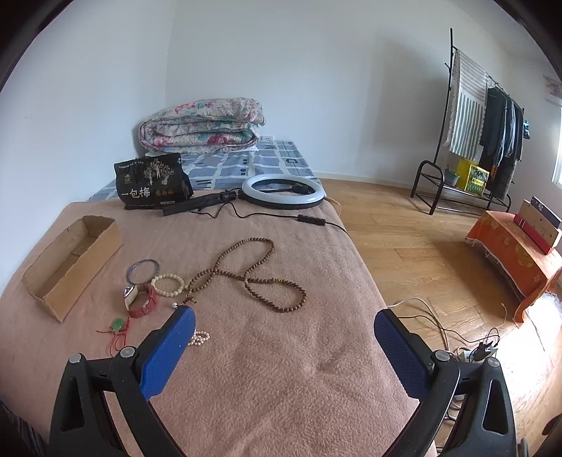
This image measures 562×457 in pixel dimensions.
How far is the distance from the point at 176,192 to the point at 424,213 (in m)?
1.646

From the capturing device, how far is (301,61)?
1.162m

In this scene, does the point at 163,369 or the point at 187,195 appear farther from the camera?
the point at 187,195

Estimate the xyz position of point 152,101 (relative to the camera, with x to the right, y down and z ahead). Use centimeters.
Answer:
(-88.6, -96.9, 103.2)

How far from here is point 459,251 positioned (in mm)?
1029

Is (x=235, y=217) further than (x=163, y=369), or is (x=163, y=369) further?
(x=235, y=217)

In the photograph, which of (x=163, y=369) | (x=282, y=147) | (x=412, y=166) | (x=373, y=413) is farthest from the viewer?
(x=412, y=166)

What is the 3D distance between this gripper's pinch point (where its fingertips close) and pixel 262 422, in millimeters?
168

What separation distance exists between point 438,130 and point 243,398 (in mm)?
2351

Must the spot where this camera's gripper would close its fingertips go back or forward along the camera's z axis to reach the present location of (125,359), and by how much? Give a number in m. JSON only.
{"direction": "back", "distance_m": 0.071}

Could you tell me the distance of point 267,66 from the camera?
117.6 cm

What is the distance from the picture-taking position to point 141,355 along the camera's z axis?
63mm

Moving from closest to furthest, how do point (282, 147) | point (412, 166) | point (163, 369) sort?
point (163, 369), point (282, 147), point (412, 166)

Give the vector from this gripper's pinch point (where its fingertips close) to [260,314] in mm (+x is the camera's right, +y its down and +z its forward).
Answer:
(-33, 65, 173)

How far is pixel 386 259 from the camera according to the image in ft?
3.090

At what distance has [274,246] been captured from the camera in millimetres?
426

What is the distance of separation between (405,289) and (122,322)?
0.935 meters

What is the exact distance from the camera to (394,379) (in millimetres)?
217

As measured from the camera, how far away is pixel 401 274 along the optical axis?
2.806 feet

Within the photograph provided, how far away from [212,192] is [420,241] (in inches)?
44.59

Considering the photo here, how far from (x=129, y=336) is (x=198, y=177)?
694 millimetres

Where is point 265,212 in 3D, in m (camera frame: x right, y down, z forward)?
(-0.045, -0.081, 0.545)

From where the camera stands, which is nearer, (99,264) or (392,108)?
(99,264)

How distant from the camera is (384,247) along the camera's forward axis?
3.339 ft

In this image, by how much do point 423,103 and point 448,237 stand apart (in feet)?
4.008

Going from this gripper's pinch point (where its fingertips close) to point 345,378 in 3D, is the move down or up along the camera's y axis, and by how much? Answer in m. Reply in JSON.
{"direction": "down", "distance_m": 0.131}

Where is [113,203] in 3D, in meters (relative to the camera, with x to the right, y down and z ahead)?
(-0.570, -0.137, 0.555)
